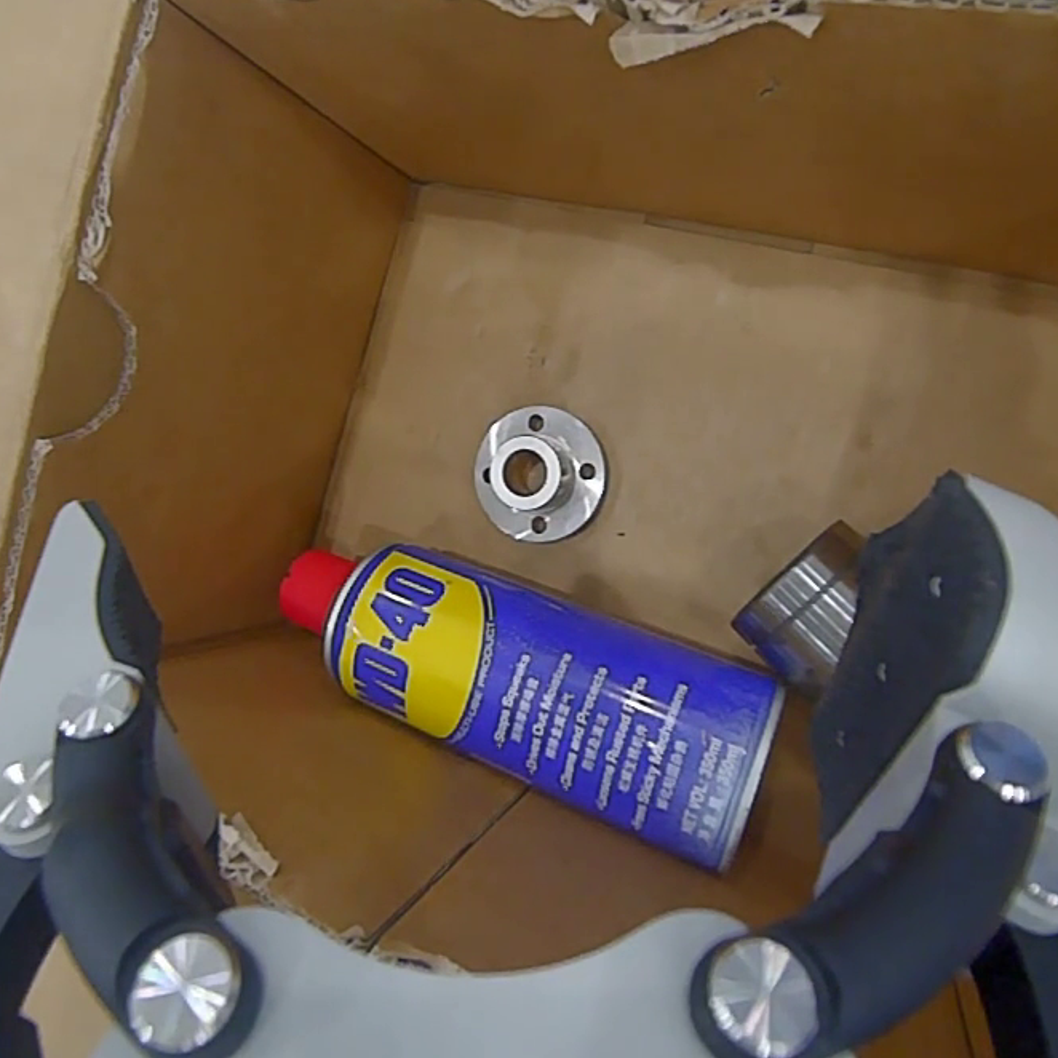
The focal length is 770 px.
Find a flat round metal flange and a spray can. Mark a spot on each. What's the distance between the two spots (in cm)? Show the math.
Flat round metal flange: at (539, 477), depth ≈ 32.5 cm
Spray can: at (547, 713), depth ≈ 25.4 cm
Offset across the image ≈ 7.9 cm
Depth offset = 32.5 - 25.4 = 7.1 cm
Straight-line distance = √(offset across the image² + depth offset²) = √(7.9² + 7.1²) = 10.6 cm
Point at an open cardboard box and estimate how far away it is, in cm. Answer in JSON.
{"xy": [759, 165], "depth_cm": 22.3}
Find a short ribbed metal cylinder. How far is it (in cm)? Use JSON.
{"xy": [801, 604], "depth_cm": 24.1}
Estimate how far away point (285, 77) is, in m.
0.255
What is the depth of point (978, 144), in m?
0.173
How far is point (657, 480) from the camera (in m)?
0.307
